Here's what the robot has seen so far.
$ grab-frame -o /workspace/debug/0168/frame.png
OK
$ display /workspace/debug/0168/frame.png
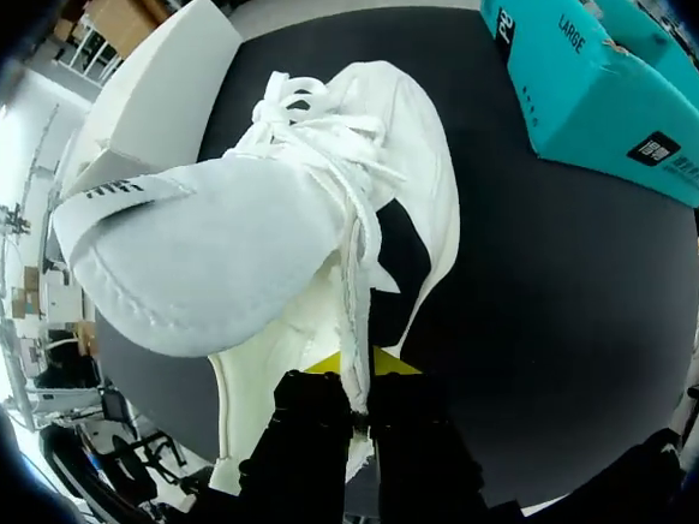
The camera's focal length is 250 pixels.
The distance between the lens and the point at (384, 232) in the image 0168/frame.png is 0.21 m.
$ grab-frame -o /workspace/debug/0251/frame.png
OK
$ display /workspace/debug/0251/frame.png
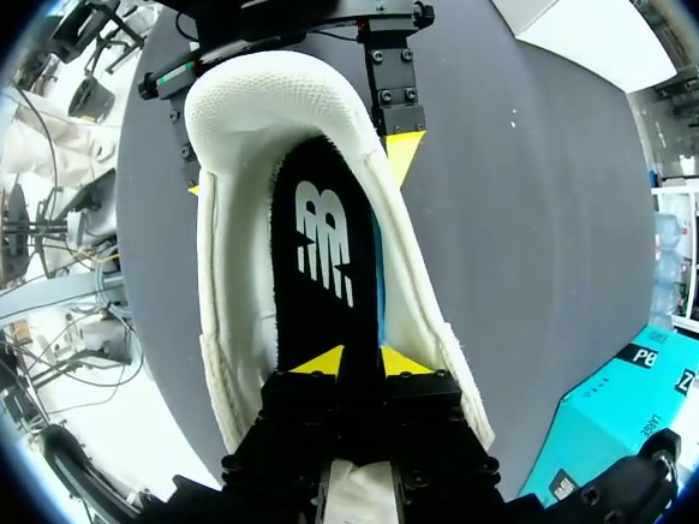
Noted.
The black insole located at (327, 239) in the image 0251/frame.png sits 0.12 m from the camera.
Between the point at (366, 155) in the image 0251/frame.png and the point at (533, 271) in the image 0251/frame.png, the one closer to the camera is the point at (366, 155) in the image 0251/frame.png.
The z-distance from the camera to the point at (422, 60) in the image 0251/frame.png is 0.15 m.
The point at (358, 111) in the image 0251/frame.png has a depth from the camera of 0.06 m.
